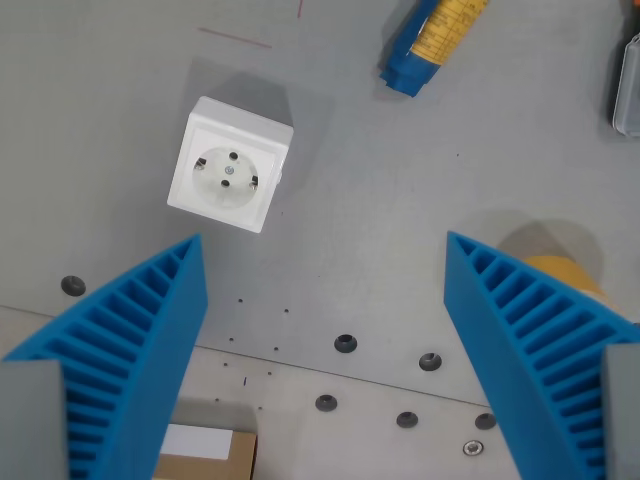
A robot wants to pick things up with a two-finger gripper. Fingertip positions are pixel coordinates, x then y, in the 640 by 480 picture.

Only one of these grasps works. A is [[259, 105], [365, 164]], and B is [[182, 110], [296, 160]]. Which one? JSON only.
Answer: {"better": "B", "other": "slips"}

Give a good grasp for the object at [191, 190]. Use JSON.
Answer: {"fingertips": [[168, 142], [293, 184]]}

